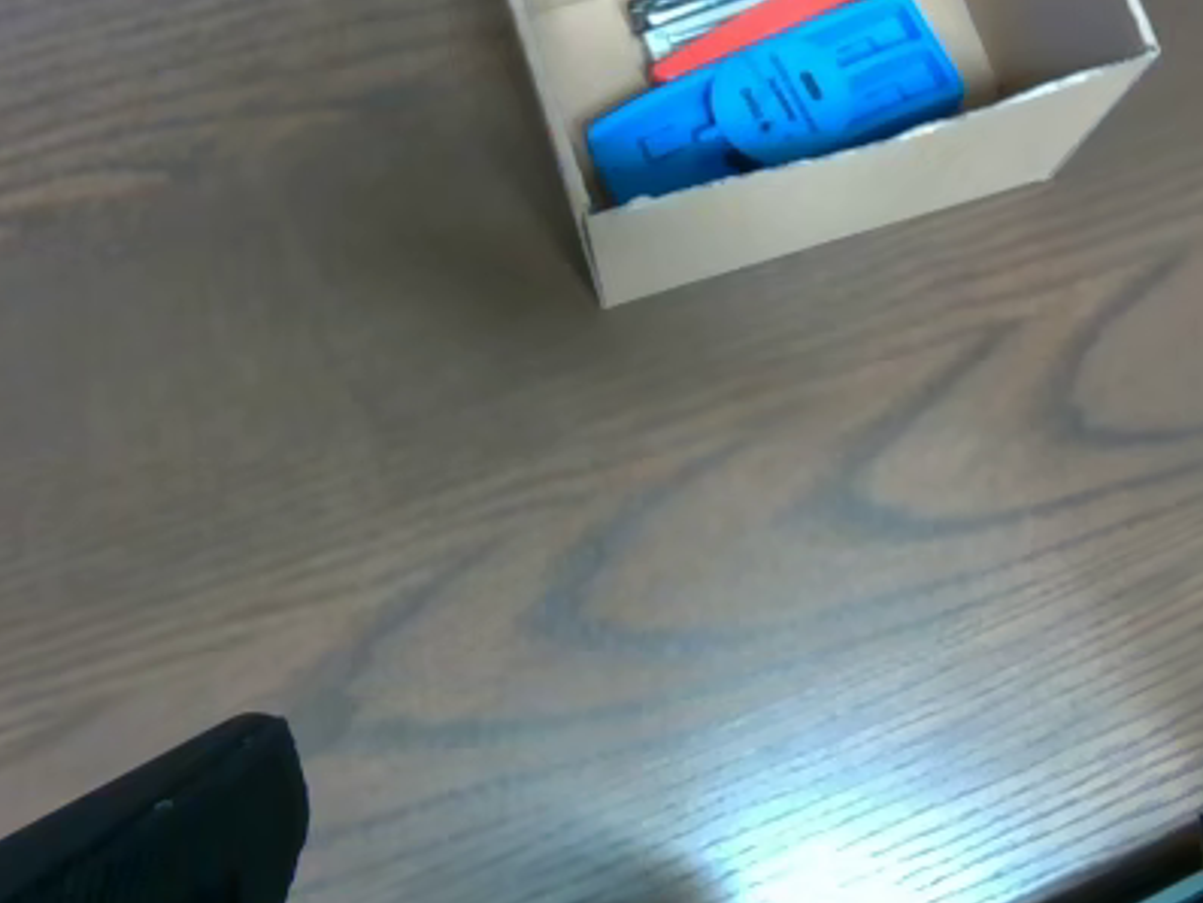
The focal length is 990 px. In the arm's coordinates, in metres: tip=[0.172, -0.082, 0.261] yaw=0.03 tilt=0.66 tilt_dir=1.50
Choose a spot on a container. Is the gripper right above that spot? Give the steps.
Container: at (828, 180)
Where the gripper would land: (685, 660)
Error right in the picture ≈ 0.042 m
Error up in the picture ≈ 0.155 m
Picture right, in the arm's axes = (cos(yaw), sin(yaw)) = (cos(0.03), sin(0.03)) = (1.000, 0.030)
Picture up, in the arm's axes = (-sin(yaw), cos(yaw)) = (-0.030, 1.000)
Move = error right × picture right + error up × picture up = 0.042 × (1.000, 0.030) + 0.155 × (-0.030, 1.000) = (0.037, 0.156) m
Goal = tip + move = (0.172, -0.082) + (0.037, 0.156) = (0.209, 0.074) m
Distance to move = √(0.037² + 0.156²) = 0.160 m
Lined up (within 0.02 m)? 0.160 ≥ 0.02, so no
